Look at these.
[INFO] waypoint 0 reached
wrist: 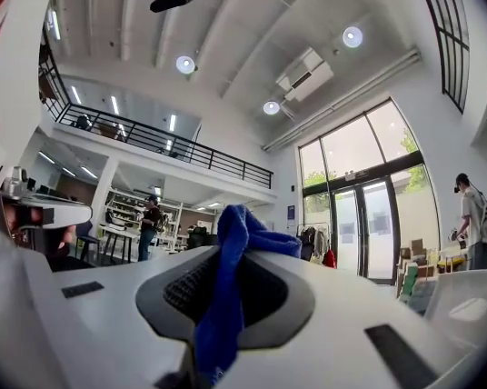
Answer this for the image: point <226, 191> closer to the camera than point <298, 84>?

No

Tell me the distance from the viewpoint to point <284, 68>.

3.21 meters

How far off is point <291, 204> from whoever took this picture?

4.47 meters

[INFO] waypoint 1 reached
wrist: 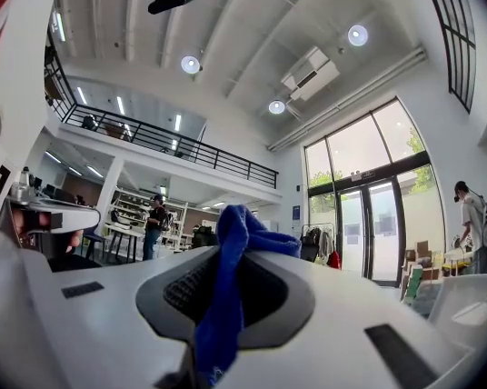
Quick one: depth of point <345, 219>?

3.29 meters

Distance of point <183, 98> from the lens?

3.80 meters

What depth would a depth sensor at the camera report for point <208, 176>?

3.77 meters

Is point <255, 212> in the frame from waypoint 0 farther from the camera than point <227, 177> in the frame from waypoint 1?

Yes

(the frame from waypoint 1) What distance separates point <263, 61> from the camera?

3.09 meters

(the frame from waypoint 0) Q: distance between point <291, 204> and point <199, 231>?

3.04 meters

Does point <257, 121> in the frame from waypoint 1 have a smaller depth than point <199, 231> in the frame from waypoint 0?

No

